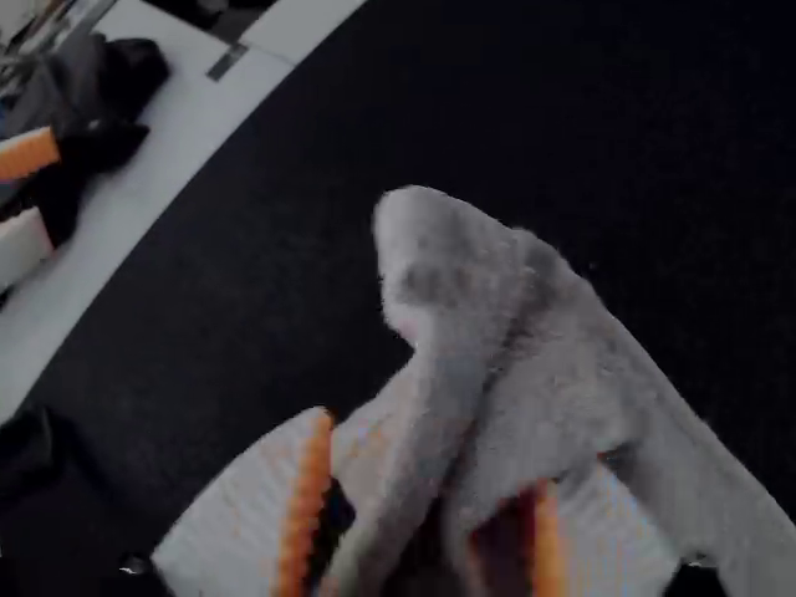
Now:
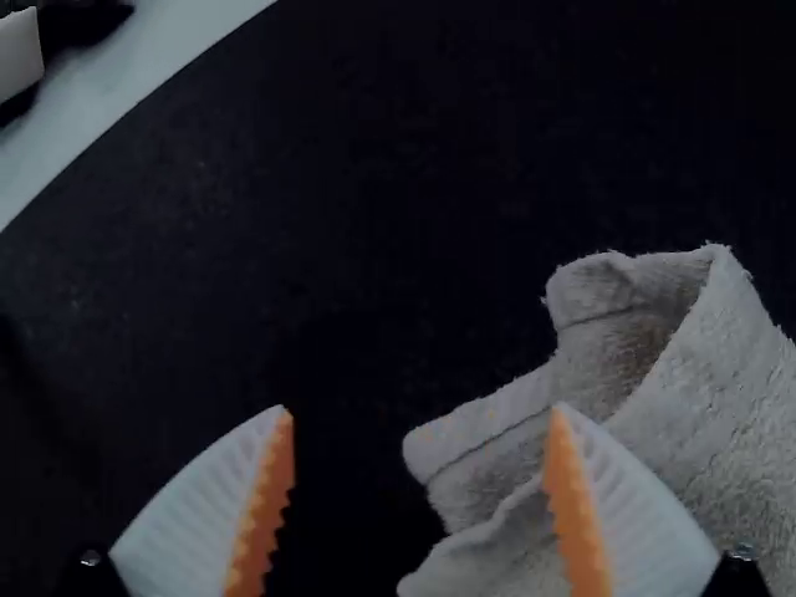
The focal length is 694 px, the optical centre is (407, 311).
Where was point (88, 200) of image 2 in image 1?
[125, 309]
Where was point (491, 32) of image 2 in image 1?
[432, 102]
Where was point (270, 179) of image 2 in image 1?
[262, 269]
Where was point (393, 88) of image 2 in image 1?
[354, 171]
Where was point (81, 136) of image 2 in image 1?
[118, 252]
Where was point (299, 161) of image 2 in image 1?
[283, 249]
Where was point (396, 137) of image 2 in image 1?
[356, 215]
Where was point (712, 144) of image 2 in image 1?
[620, 160]
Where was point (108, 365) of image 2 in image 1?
[149, 444]
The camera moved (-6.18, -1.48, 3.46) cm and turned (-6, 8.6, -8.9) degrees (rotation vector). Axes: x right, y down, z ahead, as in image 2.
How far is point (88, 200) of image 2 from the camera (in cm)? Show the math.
Match in image 1: (125, 309)
Lens distortion: too large to triangulate
Depth ≈ 37.7 cm
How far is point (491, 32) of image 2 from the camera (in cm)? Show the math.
Match in image 1: (432, 102)
Lens distortion: too large to triangulate
Depth ≈ 31.6 cm
